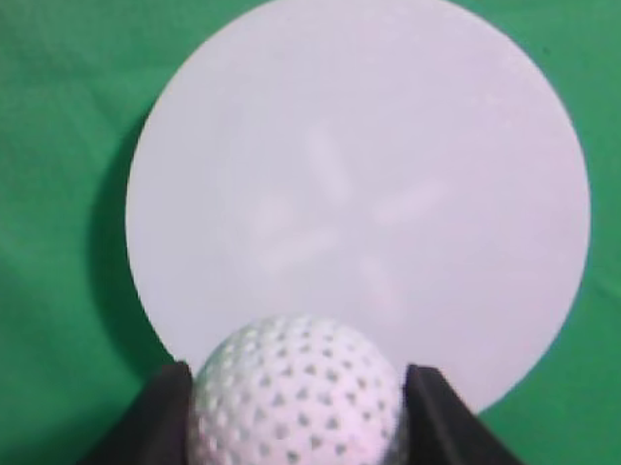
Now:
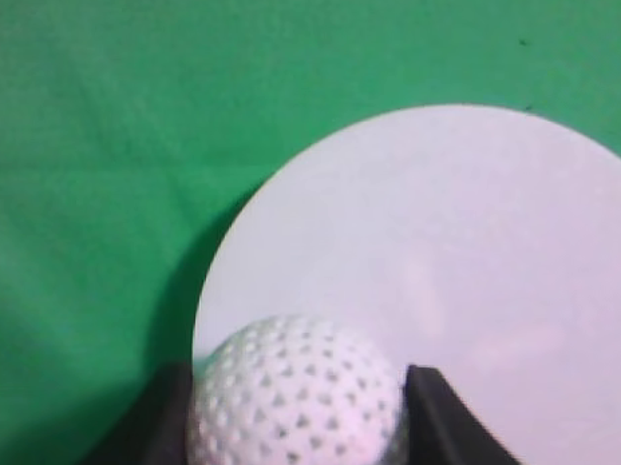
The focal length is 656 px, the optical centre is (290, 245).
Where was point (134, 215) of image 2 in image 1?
[61, 126]
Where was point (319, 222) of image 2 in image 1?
[226, 109]
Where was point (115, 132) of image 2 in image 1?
[34, 48]
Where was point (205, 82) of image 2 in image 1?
out of view
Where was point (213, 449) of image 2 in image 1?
moved
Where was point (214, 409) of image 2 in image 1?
moved
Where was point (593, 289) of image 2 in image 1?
[472, 144]
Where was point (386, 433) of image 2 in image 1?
moved
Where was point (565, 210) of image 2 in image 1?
[442, 75]
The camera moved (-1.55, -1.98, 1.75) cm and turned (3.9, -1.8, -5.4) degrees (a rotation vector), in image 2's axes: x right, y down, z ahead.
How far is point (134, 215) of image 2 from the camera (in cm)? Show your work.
In image 1: (61, 126)
Lens distortion: small
Without the rotation = (61, 126) rotated by (-3.9, 1.8, 5.4) degrees = (96, 153)
Shift in y = 153 - 215 = -62 px
Pixels from centre = 153 - 245 = -92 px
Depth = (focal length · move down - pixels from centre · move ahead) / shift = (656 · (-1.98) - (-92) · 1.75) / (-62) = (-1298.88 - (-161)) / (-62) = -1137.88 / (-62) = 18.4 cm
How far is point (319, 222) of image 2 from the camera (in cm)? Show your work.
In image 1: (226, 109)
Lens distortion: small
Without the rotation = (226, 109) rotated by (-3.9, 1.8, 5.4) degrees = (258, 151)
Shift in y = 151 - 222 = -71 px
Pixels from centre = 151 - 245 = -94 px
Depth = (focal length · move down - pixels from centre · move ahead) / shift = (656 · (-1.98) - (-94) · 1.75) / (-71) = (-1298.88 - (-164.5)) / (-71) = -1134.38 / (-71) = 16.0 cm
